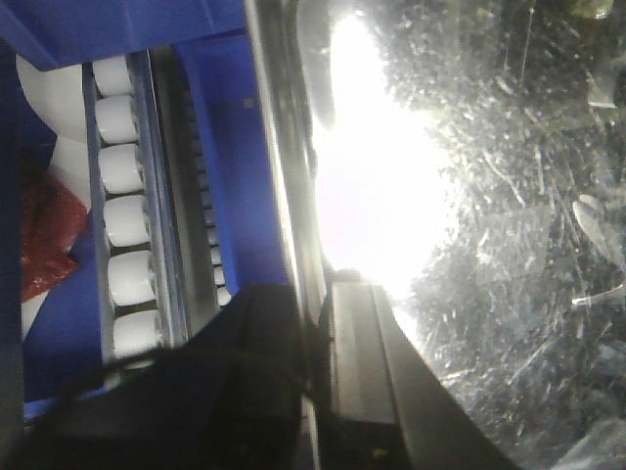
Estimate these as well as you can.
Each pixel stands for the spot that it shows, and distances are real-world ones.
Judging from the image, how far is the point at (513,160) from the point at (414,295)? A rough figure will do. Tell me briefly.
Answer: Looks like 5 cm.
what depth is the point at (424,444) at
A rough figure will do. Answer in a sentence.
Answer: That's 6 cm.
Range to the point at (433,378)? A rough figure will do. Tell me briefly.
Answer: About 8 cm.
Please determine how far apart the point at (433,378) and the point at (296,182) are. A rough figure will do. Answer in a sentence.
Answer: I'd say 6 cm.
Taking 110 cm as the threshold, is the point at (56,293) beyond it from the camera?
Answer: No.
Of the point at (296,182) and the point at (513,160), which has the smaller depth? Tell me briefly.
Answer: Looks like the point at (296,182).
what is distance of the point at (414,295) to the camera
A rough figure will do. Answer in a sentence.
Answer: It's 15 cm away.
